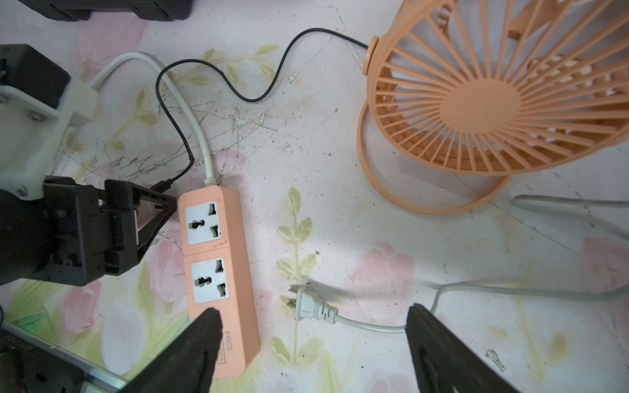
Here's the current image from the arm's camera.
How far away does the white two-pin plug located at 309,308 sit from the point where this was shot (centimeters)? Somewhere near 19.5 centimeters.
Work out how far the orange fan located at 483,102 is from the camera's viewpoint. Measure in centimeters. 12.1 centimeters or so.
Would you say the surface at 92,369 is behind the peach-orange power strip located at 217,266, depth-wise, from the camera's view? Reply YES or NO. YES
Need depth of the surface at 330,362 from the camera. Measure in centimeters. Estimated at 20.5 centimeters.
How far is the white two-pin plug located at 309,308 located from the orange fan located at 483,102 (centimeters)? About 18.7 centimeters apart.
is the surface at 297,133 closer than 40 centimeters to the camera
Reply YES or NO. YES
